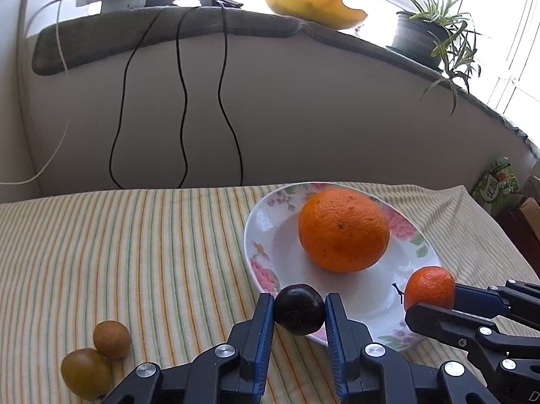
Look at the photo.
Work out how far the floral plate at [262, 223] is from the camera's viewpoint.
It's 8 inches away.
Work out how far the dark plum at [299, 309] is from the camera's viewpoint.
It's 4 inches away.
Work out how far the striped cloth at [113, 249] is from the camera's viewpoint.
It's 7 inches away.
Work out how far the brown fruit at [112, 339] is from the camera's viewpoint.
It's 5 inches away.
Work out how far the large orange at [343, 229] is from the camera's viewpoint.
It's 7 inches away.
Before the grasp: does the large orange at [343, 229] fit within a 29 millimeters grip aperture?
no
